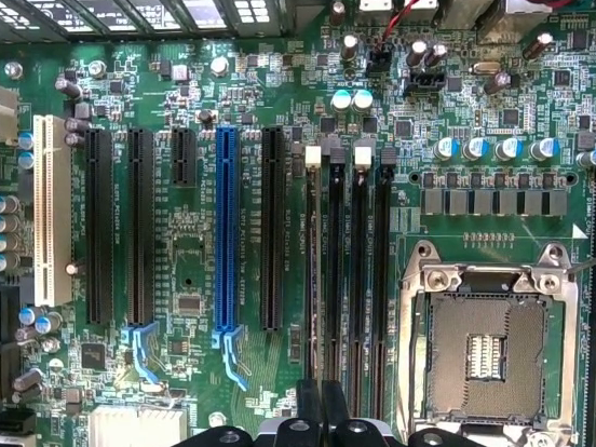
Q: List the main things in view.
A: Green circuit board, expansion slots, memory slots, CPU socket, capacitors, gripper
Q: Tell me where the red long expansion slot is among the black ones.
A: There is no red expansion slot; the coloured one among the black slots is blue, near the middle of the slot row.
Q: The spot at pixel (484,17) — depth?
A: 17.7 cm
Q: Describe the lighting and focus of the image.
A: Evenly bright, slightly soft focus
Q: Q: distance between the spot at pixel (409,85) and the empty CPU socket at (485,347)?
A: 12.0 cm
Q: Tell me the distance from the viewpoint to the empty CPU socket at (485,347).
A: 19.0 cm
